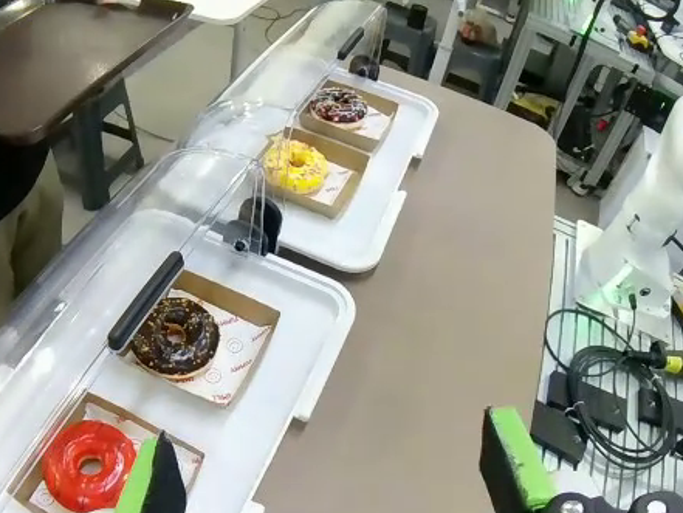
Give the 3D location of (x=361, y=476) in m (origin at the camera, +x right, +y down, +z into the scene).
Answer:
(0.024, 0.221, 0.539)

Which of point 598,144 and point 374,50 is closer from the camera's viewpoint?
point 374,50

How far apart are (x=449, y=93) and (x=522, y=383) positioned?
2.057ft

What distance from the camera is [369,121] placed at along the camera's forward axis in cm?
93.2

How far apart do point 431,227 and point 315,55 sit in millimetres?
292

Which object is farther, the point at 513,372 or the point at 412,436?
the point at 513,372

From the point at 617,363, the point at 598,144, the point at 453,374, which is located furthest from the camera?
the point at 598,144

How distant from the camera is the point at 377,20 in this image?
2.928 feet

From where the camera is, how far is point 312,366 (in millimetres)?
601

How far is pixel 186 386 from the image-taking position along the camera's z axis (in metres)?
0.552

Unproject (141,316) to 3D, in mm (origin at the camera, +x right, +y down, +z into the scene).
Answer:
(-142, 43, 382)

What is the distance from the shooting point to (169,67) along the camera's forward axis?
2400 mm

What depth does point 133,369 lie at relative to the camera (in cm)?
55.1

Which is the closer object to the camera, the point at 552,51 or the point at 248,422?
the point at 248,422

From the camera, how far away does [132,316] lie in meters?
0.375

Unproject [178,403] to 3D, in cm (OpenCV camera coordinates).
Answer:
(-16.3, 14.9, 53.9)

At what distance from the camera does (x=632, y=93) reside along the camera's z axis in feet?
7.111

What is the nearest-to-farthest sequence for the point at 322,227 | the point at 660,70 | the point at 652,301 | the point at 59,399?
the point at 59,399
the point at 322,227
the point at 652,301
the point at 660,70

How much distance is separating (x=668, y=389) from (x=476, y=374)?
502mm

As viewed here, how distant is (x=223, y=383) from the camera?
0.567 m

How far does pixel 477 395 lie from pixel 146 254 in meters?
0.407

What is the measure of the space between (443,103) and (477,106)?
0.076 m

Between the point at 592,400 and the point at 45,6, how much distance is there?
1034 mm
